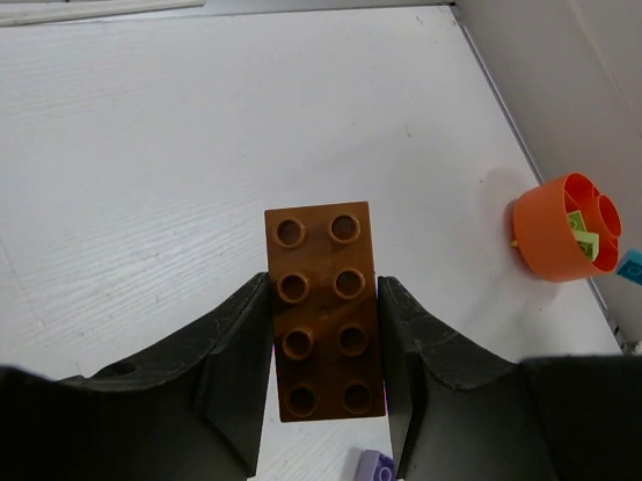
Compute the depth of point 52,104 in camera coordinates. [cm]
about 34.4 centimetres
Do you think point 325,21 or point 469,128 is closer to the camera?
point 325,21
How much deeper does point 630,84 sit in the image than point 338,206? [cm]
about 54.6 centimetres
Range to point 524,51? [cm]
about 76.8 centimetres
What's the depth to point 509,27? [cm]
about 76.8 centimetres
